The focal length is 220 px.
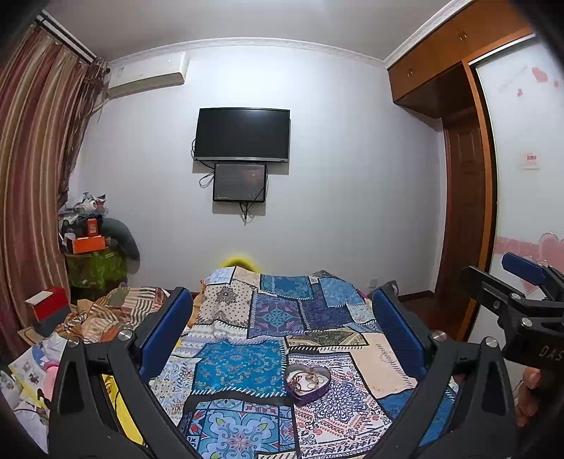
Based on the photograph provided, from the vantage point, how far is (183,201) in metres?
1.605

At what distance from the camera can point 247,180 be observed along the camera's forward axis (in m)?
1.582

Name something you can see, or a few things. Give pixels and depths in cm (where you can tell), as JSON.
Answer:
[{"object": "TV", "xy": [242, 134], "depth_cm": 154.0}, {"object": "folded striped blanket", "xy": [116, 311], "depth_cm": 82.6}, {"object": "purple heart-shaped box", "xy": [307, 383], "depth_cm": 36.4}, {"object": "wooden wardrobe", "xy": [465, 177], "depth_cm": 150.1}, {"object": "patchwork bedspread", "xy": [247, 360], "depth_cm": 45.8}, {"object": "red box", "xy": [49, 304]}]

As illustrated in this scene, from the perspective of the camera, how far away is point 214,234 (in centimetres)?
166.6

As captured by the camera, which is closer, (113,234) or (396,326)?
(396,326)

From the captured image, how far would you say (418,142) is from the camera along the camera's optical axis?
179.6 centimetres

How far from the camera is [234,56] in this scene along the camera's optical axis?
149.5 cm

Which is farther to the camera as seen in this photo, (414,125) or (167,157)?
(414,125)

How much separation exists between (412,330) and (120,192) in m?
2.111

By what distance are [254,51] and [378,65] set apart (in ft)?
4.240

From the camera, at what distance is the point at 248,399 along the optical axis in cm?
31.9

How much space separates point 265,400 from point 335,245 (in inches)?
61.28

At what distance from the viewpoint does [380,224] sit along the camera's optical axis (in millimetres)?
1828

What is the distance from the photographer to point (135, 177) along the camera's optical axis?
1522 mm

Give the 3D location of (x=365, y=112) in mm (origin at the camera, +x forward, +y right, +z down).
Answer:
(1698, 764, -1066)

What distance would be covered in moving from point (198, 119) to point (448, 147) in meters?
2.461

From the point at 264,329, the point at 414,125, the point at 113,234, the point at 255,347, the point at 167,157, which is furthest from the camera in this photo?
the point at 414,125

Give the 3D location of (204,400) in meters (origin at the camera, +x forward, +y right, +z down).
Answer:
(0.315, -0.159, 0.352)
